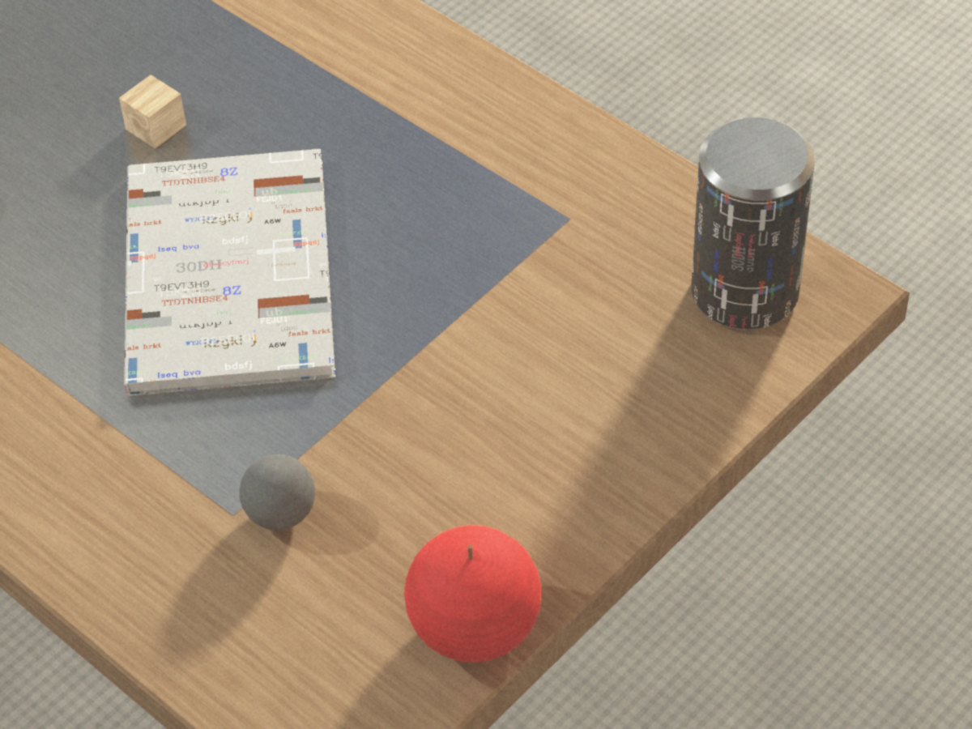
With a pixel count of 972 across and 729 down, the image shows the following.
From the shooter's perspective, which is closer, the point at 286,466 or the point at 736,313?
the point at 286,466

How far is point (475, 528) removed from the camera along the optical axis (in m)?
1.22

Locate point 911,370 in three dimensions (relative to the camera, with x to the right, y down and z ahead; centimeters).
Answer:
(43.6, 0.6, 232.7)

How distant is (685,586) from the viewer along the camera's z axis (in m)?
2.17

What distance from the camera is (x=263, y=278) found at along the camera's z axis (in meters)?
1.40

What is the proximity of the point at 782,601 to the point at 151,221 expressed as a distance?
0.93 m

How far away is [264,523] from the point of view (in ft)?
4.17

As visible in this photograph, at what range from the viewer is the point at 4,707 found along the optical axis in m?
2.11

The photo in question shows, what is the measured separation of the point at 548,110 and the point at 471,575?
0.42 meters

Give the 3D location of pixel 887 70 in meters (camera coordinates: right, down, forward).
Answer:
(0.460, -0.338, 2.609)

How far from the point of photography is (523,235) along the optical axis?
143.2 cm

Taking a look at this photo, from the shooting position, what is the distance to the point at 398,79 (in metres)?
1.53

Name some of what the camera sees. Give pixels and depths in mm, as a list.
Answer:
- can (751,222): 1299 mm
- cube (152,111): 1473 mm

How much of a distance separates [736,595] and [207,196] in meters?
0.89

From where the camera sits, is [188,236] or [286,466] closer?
[286,466]

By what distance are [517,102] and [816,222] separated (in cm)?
101.1

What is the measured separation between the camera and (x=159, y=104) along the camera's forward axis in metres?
1.48

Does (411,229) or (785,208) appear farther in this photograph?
(411,229)
